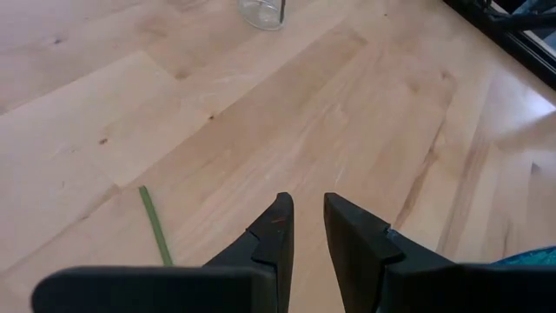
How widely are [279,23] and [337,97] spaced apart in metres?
0.117

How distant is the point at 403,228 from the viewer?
268mm

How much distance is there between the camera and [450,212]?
298 millimetres

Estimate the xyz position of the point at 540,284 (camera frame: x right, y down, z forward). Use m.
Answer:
(0.032, 0.015, 0.034)

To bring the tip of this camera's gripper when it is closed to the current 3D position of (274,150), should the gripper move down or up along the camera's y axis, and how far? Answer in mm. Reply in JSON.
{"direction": "up", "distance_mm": 27}

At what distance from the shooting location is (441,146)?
342mm

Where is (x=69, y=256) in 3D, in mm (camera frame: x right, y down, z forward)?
(-130, 60, 172)

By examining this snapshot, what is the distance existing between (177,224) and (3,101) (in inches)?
5.96

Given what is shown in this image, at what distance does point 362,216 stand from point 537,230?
386mm

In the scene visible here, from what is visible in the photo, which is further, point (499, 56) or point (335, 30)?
point (499, 56)

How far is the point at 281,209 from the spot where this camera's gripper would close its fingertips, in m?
0.024

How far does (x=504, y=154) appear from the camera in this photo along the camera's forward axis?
0.381 meters

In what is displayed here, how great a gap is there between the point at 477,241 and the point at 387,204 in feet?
0.371

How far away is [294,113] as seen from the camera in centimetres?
28.5

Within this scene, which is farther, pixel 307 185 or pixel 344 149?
pixel 344 149

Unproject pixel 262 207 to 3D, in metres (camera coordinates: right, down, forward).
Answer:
(-0.014, 0.039, 0.229)

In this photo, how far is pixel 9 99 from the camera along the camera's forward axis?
7.88 inches

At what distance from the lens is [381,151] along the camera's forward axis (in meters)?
0.303

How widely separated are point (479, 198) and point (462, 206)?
0.111 feet

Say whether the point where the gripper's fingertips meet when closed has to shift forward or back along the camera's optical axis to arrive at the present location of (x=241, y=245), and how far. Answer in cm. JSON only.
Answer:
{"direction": "back", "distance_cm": 4.4}

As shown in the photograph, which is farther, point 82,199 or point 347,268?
point 82,199

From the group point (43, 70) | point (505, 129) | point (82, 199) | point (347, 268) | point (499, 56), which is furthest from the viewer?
point (499, 56)

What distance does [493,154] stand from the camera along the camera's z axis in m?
0.372

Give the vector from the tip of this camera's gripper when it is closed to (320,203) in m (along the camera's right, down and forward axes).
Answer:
(0.025, 0.020, 0.139)

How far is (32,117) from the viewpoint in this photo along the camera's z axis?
200 mm

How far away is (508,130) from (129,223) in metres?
0.499

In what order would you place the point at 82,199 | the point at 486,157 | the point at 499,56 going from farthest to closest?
the point at 499,56
the point at 486,157
the point at 82,199
